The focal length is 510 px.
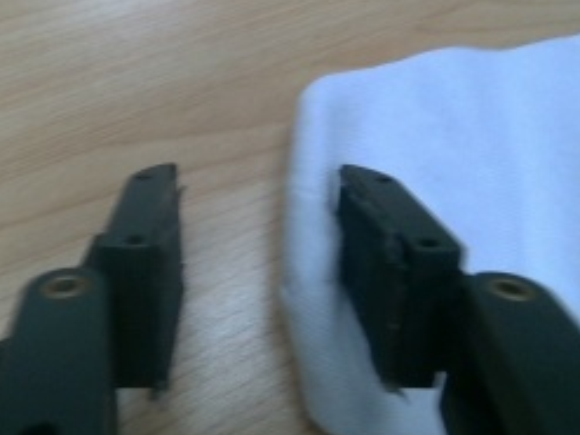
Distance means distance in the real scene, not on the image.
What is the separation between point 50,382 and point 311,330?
50 millimetres

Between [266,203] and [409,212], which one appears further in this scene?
[266,203]

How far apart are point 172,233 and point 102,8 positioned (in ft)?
0.277

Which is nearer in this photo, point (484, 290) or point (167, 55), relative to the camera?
point (484, 290)

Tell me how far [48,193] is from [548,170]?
0.391 feet

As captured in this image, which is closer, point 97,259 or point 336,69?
point 97,259

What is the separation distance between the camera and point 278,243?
0.113 m

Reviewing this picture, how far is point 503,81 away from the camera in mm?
142

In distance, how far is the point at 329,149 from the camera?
0.110m

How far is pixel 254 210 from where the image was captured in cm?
11.7

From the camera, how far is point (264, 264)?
11.2 cm

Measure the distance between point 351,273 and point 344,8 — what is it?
0.295 feet

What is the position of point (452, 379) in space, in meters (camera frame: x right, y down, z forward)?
(0.023, 0.024, 0.077)

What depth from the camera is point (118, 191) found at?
11.3cm

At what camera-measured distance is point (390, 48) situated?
146 mm

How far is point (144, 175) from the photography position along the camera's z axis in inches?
3.71

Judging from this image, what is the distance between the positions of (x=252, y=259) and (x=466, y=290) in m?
0.049

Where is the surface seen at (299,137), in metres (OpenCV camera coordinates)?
(0.002, -0.019, 0.120)

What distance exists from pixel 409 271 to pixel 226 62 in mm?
84

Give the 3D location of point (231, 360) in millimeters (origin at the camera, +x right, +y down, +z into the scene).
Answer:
(-12, 29, 101)

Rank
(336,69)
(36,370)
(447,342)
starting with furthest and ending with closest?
1. (336,69)
2. (447,342)
3. (36,370)

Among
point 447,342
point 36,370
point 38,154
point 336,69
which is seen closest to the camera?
point 36,370

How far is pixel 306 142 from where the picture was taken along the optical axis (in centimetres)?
11.5
